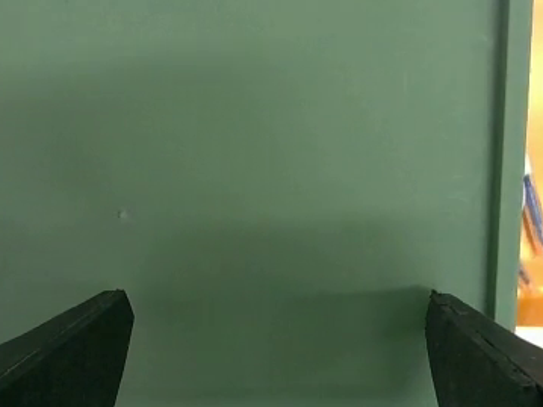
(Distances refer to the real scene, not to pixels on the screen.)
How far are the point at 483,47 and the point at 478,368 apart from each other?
7.4 cm

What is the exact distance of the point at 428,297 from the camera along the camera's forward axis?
0.147m

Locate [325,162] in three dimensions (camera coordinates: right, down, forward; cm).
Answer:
(1.4, -1.0, 14.7)

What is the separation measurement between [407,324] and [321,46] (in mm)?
72

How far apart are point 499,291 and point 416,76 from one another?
0.056 meters

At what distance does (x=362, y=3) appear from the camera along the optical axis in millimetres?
139

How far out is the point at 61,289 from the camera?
163 millimetres

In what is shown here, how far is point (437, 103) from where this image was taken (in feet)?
0.458

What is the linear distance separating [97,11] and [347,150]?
0.230 feet

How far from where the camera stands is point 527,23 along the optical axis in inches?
5.20

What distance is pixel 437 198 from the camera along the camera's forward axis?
0.143m

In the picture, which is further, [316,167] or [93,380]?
[316,167]

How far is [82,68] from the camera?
152 millimetres

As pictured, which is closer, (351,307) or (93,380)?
(93,380)

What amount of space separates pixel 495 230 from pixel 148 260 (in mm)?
89

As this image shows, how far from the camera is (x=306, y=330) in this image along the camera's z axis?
0.507ft

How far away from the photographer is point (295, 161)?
0.148m

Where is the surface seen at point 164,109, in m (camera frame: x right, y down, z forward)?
(-0.027, -0.023, 0.151)

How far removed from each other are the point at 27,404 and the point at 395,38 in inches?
4.24

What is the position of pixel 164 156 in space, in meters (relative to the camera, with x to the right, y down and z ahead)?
(-0.027, -0.012, 0.153)
